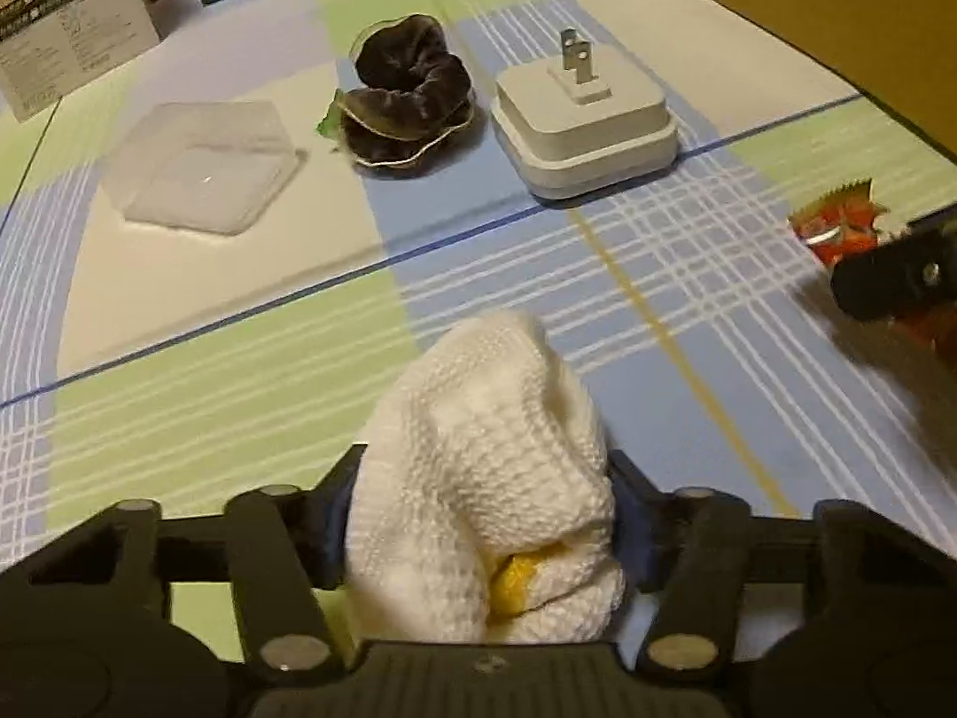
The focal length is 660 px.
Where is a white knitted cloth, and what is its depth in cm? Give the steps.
Position in the image: (481, 448)
Opposite edges: (357, 476), (607, 476)
Apparent span = 607 - 357 = 250 px
Actual span ≈ 4.6 cm
Depth = focal length * actual span / apparent span = 660 * 4.6 / 250 = 12.1 cm
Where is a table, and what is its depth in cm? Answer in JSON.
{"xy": [241, 307], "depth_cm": 23.8}
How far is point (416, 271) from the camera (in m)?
0.236
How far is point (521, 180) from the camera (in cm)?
26.1
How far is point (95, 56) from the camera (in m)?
0.413
